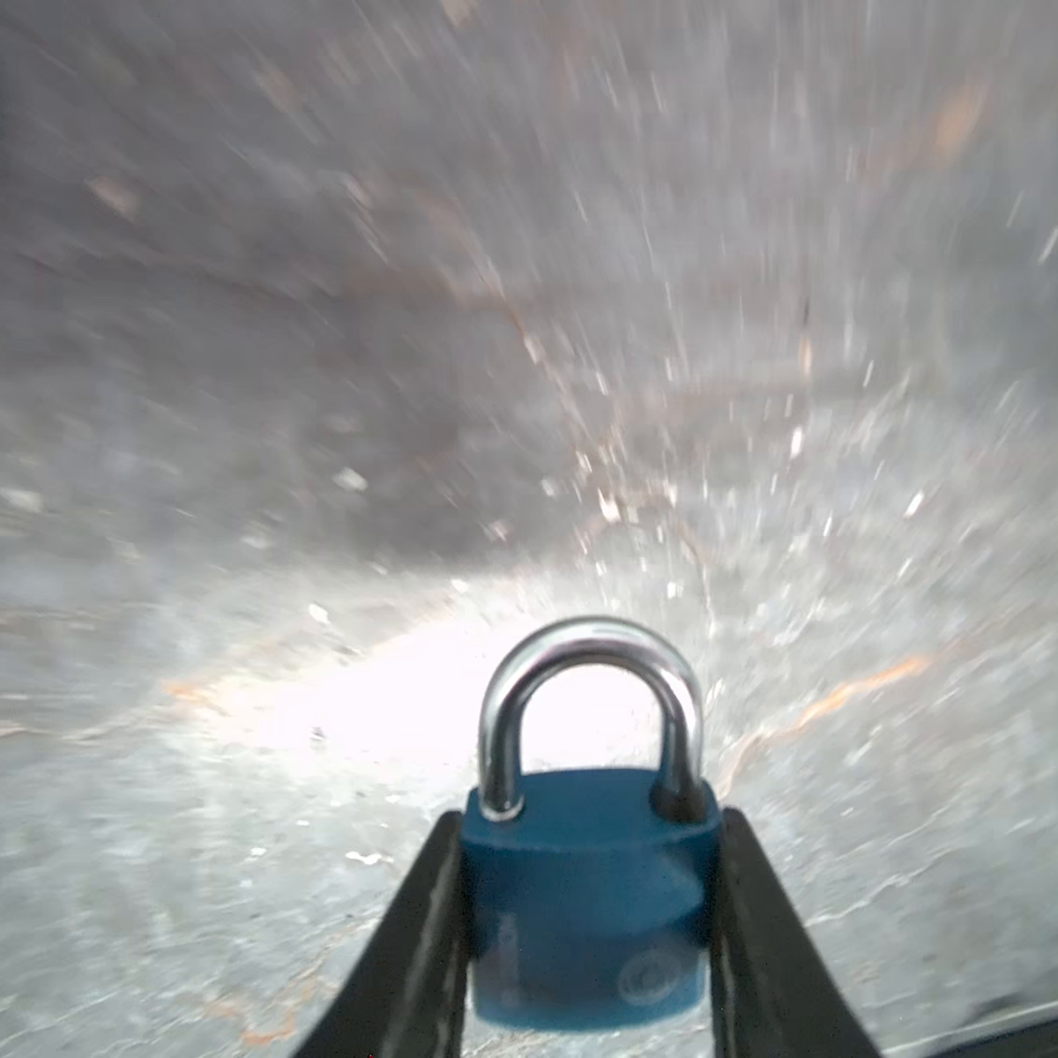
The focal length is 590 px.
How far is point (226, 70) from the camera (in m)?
0.13
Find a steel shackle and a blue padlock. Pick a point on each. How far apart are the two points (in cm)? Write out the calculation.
Steel shackle: at (584, 641), depth ≈ 7.8 cm
Blue padlock: at (591, 846), depth ≈ 7.8 cm
Gap across the image ≈ 2.6 cm
Depth gap = 7.8 − 7.8 = 0.0 cm
Straight-line distance = √(gap across the image² + depth gap²) = √(2.6² + 0.0²) = 2.6 cm
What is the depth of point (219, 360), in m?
0.14
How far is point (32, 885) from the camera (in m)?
0.15
